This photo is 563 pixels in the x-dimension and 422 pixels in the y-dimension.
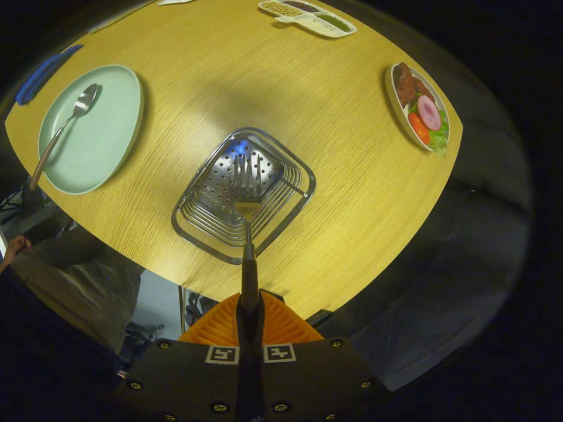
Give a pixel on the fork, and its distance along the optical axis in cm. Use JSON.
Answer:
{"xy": [247, 193], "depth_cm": 22.2}

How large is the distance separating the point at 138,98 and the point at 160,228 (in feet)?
0.642

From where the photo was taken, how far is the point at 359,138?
9.19 inches

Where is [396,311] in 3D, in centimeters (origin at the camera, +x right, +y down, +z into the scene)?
(41.1, 37.6, 48.1)

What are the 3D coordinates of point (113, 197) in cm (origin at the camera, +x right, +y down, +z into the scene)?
(-22.2, -2.4, 18.5)

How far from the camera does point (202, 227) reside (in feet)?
0.755

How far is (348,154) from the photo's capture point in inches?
9.44

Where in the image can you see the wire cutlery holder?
[189,225]

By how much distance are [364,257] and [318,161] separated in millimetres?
223

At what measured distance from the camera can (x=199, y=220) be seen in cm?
22.5

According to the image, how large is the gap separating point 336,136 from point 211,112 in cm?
15.7

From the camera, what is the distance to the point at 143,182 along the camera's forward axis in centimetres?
19.2

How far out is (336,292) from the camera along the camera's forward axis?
1.174 ft

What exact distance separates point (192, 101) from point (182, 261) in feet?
0.830

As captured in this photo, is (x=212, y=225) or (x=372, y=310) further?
(x=372, y=310)

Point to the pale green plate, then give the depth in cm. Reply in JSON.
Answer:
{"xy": [107, 135], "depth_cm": 14.5}

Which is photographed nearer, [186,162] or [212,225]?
[186,162]

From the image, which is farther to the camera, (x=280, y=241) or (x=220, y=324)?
(x=280, y=241)

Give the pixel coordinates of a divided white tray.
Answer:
[309, 16]

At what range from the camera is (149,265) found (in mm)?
239

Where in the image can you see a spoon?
[83, 102]

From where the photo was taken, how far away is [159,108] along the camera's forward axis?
0.525ft
